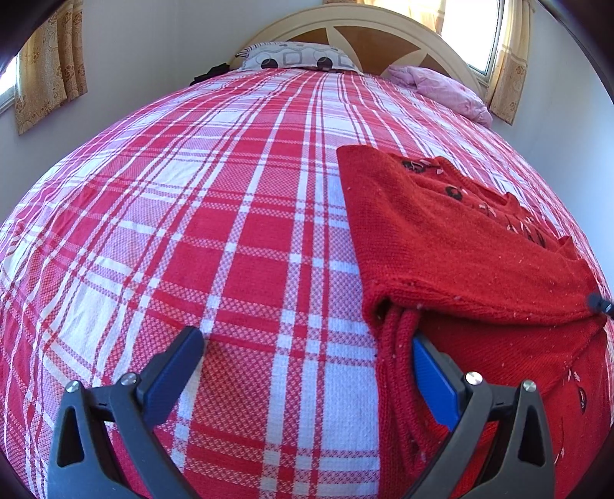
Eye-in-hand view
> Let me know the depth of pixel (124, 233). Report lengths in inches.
5.5 in.
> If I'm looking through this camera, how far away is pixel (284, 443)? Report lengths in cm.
7.8 cm.
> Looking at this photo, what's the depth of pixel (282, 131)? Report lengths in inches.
10.3 in.
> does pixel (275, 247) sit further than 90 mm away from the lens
Yes.
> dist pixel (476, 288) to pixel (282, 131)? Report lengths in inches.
10.5 in.
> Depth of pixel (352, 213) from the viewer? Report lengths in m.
0.147 m.
